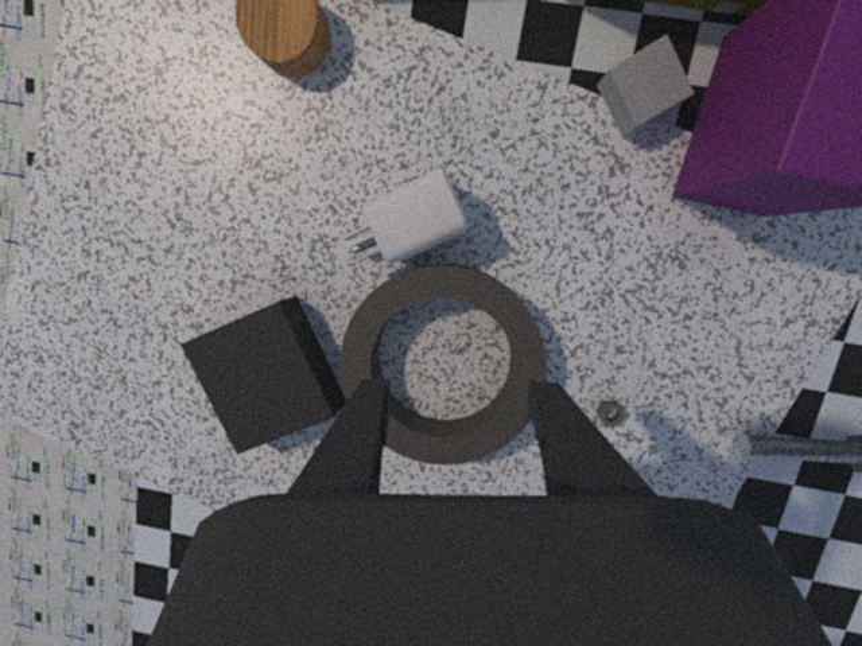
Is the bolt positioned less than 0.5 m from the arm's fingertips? yes
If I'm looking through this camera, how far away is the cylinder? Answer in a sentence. The estimated depth of the cylinder from the camera is 0.20 m.
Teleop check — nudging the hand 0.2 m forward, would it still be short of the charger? no
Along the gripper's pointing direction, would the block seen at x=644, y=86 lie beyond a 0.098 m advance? yes
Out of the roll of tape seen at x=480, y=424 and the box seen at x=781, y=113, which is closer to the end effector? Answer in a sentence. Between the box seen at x=781, y=113 and the roll of tape, the end-of-arm tool is nearest to the roll of tape.
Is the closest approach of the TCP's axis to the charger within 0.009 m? no
